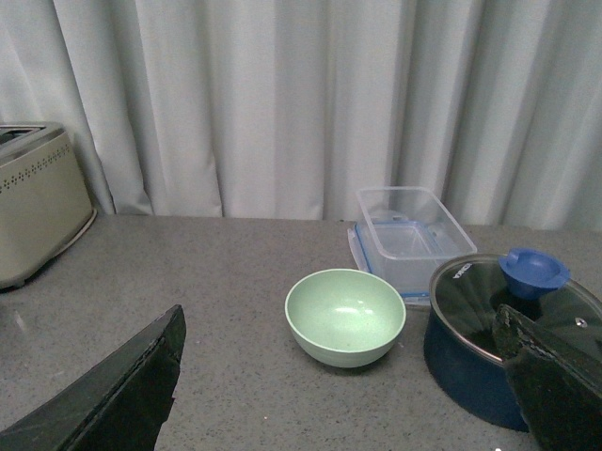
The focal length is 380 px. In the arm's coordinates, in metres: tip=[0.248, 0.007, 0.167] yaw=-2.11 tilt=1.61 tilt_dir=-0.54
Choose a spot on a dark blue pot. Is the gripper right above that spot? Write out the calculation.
Dark blue pot: pixel (466, 365)
Spot straight below the gripper: below the image
Gap right in the image ≈ 0.140 m
Gap up in the image ≈ 0.170 m
Image right, in the arm's axes = (cos(yaw), sin(yaw)) = (cos(-2.11), sin(-2.11)) = (-0.513, -0.858)
Image up, in the arm's axes = (-sin(yaw), cos(yaw)) = (0.858, -0.513)
Move = gap right * image right + gap up * image up = 0.140 * (-0.513, -0.858) + 0.170 * (0.858, -0.513) = (0.074, -0.207) m
Target = tip + move = (0.248, 0.007) + (0.074, -0.207) = (0.322, -0.200) m
Distance to move = sqrt(0.074^2 + (-0.207)^2) = 0.220 m
Lined up (within 0.02 m)? 0.220 >= 0.02, so no
